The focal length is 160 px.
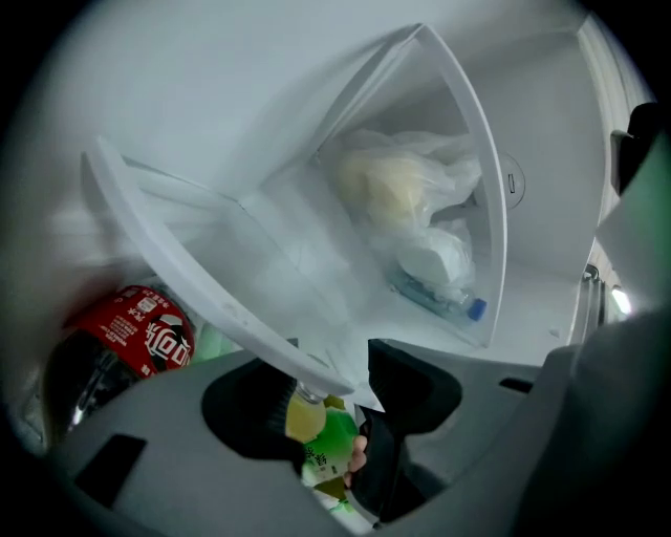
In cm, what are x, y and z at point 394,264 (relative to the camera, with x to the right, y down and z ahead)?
(14.6, -0.6, 37.5)

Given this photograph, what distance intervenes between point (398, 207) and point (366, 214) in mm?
86

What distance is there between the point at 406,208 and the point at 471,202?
0.216 meters

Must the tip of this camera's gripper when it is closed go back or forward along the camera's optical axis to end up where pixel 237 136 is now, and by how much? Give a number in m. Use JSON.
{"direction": "back", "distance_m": 0.024}

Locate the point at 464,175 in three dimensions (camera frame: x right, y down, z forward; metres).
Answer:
(0.198, -0.140, 0.182)

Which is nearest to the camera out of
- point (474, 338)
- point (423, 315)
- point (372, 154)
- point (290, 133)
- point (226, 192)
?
point (290, 133)

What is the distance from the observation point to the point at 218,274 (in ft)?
0.864

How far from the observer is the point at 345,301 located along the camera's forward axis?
0.394 meters

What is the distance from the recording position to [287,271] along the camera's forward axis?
1.038 ft

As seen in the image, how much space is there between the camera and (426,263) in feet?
0.765

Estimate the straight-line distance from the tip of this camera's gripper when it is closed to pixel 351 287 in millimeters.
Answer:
284

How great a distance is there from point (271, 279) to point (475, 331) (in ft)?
1.356

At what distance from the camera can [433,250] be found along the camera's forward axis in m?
0.198

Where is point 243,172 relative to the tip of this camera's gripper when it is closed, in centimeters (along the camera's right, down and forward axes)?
(-11.3, -16.3, 4.2)

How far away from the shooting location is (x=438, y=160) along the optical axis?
0.186 m

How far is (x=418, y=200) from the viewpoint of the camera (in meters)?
0.189

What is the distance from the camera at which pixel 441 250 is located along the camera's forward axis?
0.192 metres

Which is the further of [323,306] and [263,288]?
[323,306]

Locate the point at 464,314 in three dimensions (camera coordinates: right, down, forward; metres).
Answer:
(0.250, 0.090, 0.249)

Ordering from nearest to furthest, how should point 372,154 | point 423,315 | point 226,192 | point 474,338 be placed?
point 226,192 < point 372,154 < point 474,338 < point 423,315

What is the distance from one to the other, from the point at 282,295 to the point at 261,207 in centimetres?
18.1

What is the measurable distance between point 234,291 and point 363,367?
320 millimetres

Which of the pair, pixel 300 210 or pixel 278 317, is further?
pixel 278 317

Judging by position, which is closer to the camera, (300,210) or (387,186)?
(387,186)

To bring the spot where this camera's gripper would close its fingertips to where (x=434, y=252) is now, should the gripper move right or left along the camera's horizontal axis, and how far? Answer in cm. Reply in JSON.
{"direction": "right", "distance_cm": 13.0}

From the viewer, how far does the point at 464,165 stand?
0.173 metres

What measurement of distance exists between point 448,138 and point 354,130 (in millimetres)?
164
